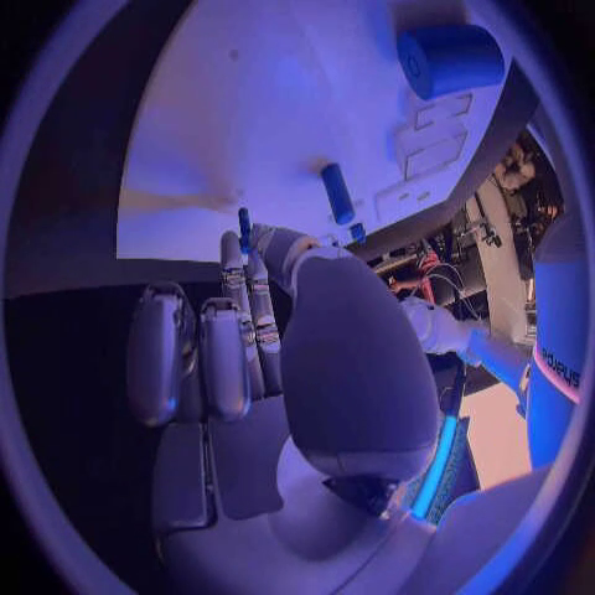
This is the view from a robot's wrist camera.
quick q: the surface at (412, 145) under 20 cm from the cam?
Yes
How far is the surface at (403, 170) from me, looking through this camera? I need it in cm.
12.2 cm
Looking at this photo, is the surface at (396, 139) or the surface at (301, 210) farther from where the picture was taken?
The surface at (301, 210)
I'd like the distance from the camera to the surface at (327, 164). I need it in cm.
12.3 cm
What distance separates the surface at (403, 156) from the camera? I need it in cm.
10.6 cm
